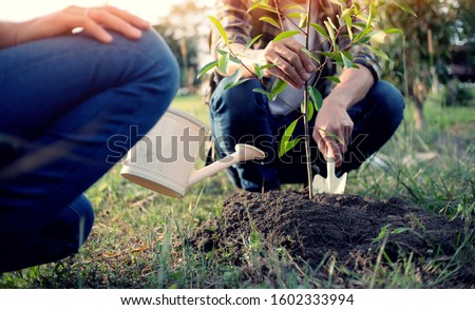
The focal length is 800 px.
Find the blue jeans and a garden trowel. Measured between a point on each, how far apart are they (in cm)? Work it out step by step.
Blue jeans: pixel (269, 131), depth ≈ 221.8 cm
Garden trowel: pixel (329, 179), depth ≈ 200.1 cm
Difference in the image plane ≈ 19.0 cm
Depth difference = 221.8 - 200.1 = 21.7 cm
Total distance = √(difference in the image plane² + depth difference²) = √(19.0² + 21.7²) = 28.8 cm
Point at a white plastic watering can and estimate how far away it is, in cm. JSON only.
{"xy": [176, 155], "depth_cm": 193.9}
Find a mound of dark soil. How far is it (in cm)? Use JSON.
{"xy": [329, 227], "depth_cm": 174.5}
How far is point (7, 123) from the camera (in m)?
1.471
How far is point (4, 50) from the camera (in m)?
1.486
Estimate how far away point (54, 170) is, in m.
1.511
